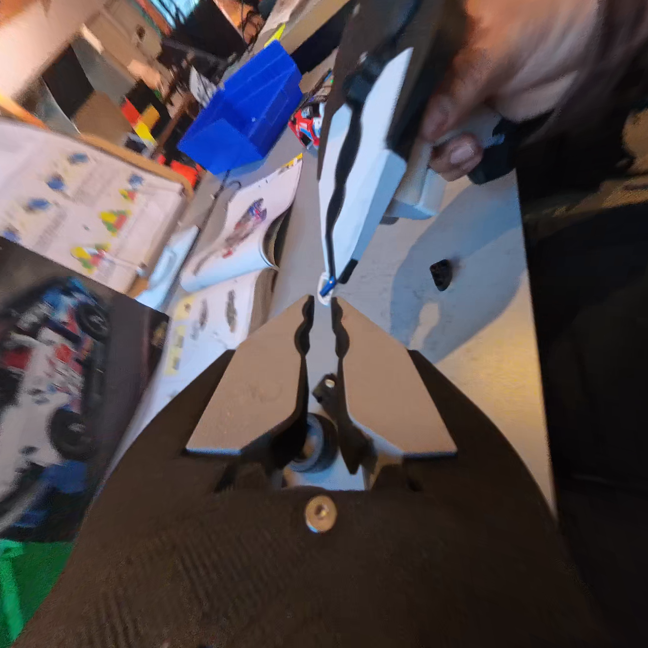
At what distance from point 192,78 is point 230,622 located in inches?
154.99

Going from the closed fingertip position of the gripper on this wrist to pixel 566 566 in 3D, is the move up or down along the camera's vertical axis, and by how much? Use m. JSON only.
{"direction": "down", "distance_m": 0.056}

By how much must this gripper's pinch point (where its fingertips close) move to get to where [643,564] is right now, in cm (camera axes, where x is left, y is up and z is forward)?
(-20.0, -16.5, 1.8)

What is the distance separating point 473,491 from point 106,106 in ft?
8.150

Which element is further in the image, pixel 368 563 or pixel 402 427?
pixel 402 427

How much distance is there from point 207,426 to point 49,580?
0.297m

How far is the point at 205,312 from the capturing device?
14.80 inches

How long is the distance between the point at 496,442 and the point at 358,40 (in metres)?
0.197

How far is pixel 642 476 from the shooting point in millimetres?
183

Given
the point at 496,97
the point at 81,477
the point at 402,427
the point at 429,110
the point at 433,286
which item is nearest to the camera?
the point at 402,427

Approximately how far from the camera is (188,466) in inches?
2.41

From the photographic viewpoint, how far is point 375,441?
0.066m

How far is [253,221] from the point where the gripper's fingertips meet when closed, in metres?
0.377

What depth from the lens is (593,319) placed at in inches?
9.00

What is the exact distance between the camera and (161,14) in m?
4.869

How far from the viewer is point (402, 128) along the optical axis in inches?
4.52

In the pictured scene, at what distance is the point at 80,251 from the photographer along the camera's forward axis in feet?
1.539

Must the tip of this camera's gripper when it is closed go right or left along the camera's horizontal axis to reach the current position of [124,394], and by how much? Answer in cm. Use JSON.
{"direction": "left", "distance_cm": 30.1}

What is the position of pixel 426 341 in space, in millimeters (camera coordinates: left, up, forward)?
(-79, -14, 209)

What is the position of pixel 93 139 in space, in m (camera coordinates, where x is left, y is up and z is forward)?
(0.466, 0.373, 0.550)

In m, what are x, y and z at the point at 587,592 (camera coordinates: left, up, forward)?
(-0.175, -0.179, 0.181)

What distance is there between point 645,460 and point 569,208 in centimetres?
97.9

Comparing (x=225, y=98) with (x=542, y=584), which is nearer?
(x=542, y=584)

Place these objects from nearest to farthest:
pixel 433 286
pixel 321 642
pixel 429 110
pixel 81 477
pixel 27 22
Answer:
1. pixel 321 642
2. pixel 429 110
3. pixel 433 286
4. pixel 81 477
5. pixel 27 22

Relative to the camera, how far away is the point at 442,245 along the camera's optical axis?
237 mm

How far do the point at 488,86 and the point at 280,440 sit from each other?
0.182 m

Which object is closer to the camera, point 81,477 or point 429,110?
point 429,110
